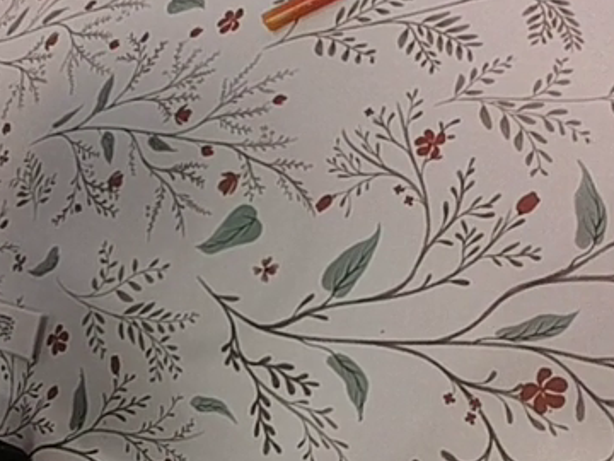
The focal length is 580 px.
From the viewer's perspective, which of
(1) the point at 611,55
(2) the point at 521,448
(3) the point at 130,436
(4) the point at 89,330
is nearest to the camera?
(2) the point at 521,448

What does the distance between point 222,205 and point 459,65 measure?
12.5 cm

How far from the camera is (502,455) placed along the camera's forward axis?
18.5 centimetres

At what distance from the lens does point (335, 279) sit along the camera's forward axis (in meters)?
0.23

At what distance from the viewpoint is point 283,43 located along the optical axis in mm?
285

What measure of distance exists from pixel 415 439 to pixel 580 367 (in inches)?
2.54

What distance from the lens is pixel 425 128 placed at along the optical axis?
236mm

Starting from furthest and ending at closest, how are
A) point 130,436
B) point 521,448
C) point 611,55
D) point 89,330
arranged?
point 89,330 > point 130,436 > point 611,55 > point 521,448

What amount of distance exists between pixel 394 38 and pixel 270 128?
0.07 metres

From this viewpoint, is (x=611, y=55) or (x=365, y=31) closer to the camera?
(x=611, y=55)

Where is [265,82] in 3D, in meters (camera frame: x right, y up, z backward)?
(-0.020, 0.073, -0.282)

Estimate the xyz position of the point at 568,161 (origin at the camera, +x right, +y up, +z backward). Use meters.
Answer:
(0.099, 0.027, -0.206)

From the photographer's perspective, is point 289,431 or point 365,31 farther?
point 365,31

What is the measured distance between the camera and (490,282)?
20.7 cm

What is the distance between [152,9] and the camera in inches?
13.57

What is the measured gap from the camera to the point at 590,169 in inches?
7.92

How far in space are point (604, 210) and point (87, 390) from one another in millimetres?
250

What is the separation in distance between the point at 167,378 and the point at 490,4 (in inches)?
8.79

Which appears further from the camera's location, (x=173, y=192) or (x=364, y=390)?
(x=173, y=192)

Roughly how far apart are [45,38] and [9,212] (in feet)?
0.48

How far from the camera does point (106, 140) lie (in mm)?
325

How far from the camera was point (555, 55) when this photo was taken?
8.68 inches

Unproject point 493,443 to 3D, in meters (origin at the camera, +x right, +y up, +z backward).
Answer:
(0.067, -0.072, -0.187)
